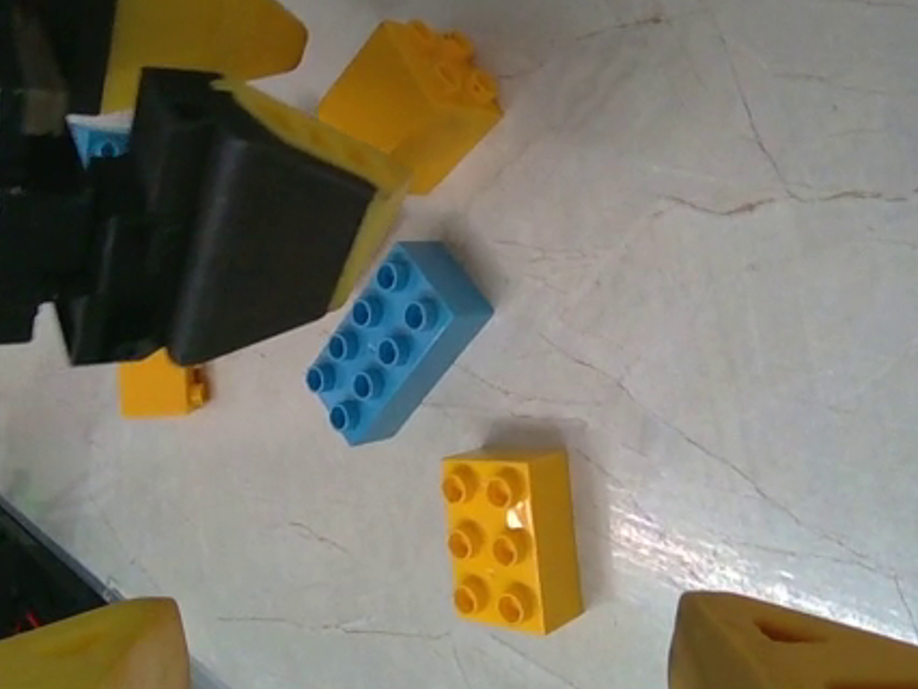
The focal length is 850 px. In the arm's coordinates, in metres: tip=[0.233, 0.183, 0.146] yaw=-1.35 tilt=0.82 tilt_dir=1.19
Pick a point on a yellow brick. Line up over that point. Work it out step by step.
Yellow brick: at (513, 541)
Where the gripper would land: (817, 458)
Offset right in the picture ~ -0.071 m
Offset up in the picture ~ -0.028 m
Picture right, in the arm's axes = (cos(yaw), sin(yaw)) = (cos(-1.35), sin(-1.35)) = (0.219, -0.976)
Picture up, in the arm's axes = (-sin(yaw), cos(yaw)) = (0.976, 0.219)
Move = offset right * picture right + offset up * picture up = -0.071 * (0.219, -0.976) + (-0.028) * (0.976, 0.219) = (-0.043, 0.063) m
New position = tip + move = (0.233, 0.183) + (-0.043, 0.063) = (0.190, 0.246) m
Length of the move = sqrt((-0.043)**2 + 0.063**2) = 0.076 m
Already lined up (within 0.02 m)? 0.076 >= 0.02, so no
